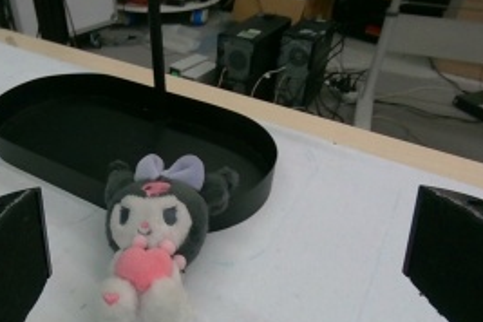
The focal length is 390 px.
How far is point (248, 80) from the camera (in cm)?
168.7
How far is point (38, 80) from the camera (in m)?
0.45
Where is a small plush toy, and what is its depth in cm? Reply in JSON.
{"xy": [163, 201], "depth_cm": 23.3}
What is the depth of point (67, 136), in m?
0.40
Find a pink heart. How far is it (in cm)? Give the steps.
Position in the image: (143, 265)
Opposite edges: (123, 278), (166, 251)
Span in pixels = √((166 − 123)² + (278 − 251)²) = 51 px
Real span ≈ 2.7 cm
Distance = focal length × real span / span in pixels = 390 × 2.7 / 51 = 20.6 cm
